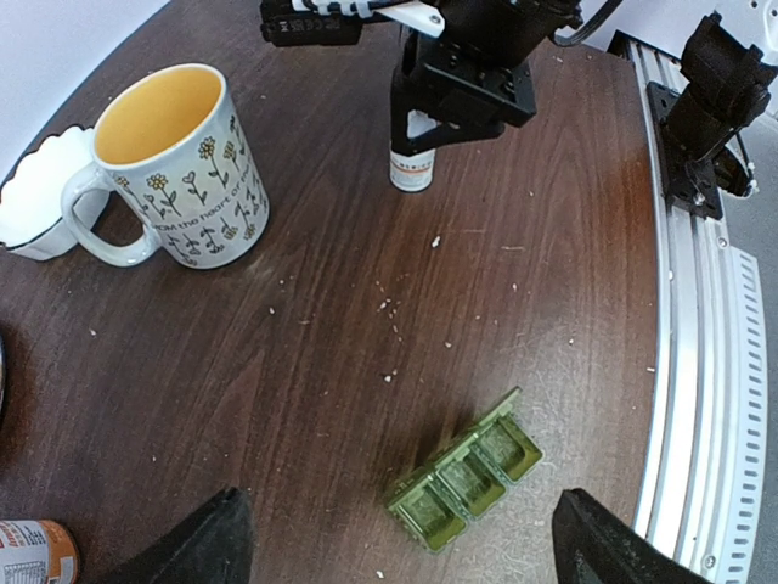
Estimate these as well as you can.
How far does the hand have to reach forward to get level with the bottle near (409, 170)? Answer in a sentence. The fingertips would draw level with the bottle near (409, 170) after a forward move of 23.7 cm.
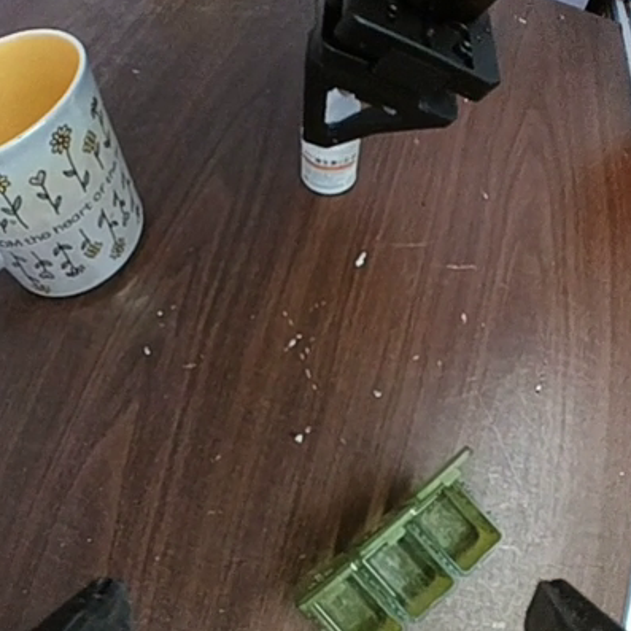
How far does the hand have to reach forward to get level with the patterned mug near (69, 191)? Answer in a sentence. The fingertips would draw level with the patterned mug near (69, 191) after a forward move of 15.3 cm.
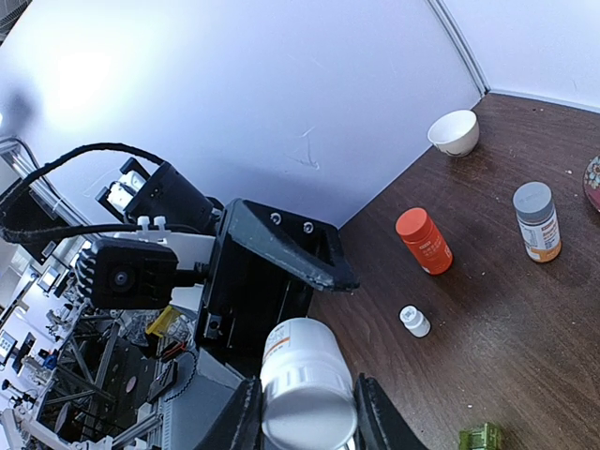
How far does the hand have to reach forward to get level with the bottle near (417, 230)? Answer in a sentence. The fingertips would draw level with the bottle near (417, 230) after a forward move of 32.0 cm.
